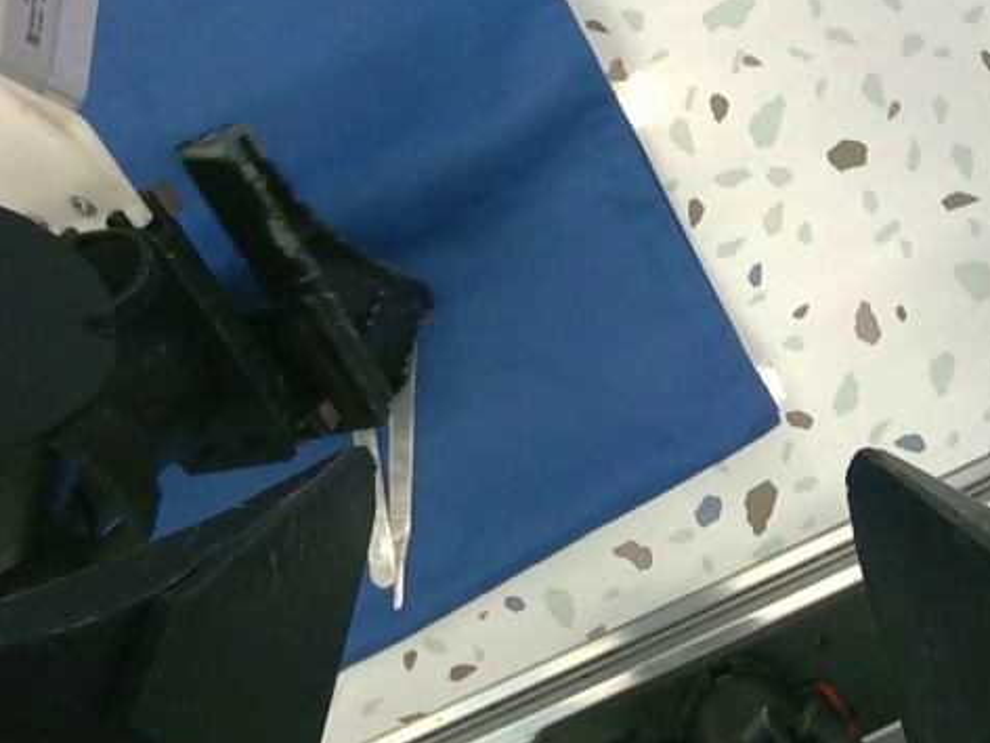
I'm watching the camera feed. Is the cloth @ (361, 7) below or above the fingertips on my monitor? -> above
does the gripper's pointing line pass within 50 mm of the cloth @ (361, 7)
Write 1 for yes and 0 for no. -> 0
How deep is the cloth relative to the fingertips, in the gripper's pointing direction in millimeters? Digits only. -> 262
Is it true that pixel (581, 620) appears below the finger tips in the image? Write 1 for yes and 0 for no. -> 1
